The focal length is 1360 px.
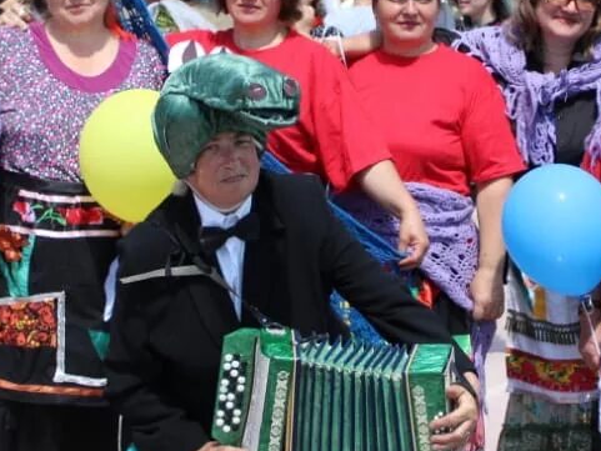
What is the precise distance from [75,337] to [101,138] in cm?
68

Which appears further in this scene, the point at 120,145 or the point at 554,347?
the point at 554,347

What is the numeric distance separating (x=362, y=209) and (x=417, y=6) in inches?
24.5

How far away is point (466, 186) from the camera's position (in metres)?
4.09

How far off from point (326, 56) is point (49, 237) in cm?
94

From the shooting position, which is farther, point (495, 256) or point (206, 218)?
point (495, 256)

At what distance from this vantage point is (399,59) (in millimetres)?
4104

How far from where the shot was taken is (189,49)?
4.10m

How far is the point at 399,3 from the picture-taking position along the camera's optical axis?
401 centimetres

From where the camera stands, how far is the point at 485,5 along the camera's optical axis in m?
5.77

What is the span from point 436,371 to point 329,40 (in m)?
1.56

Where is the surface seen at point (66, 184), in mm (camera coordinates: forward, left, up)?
(3815, 649, 115)

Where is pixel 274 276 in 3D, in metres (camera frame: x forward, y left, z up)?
(3.37, 0.06, -0.13)

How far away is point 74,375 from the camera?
3851 millimetres

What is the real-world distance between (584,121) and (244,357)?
156 cm

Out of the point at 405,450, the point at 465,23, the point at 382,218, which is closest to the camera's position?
the point at 405,450

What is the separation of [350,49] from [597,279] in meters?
1.09

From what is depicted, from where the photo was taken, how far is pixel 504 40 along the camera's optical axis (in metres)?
4.32

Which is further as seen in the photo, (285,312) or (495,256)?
(495,256)

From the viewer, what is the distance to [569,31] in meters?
4.15

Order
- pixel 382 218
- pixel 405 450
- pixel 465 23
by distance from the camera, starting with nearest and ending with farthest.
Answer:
pixel 405 450 → pixel 382 218 → pixel 465 23

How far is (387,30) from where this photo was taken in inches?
160

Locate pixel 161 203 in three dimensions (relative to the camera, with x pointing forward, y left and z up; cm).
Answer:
(342, 35, 6)
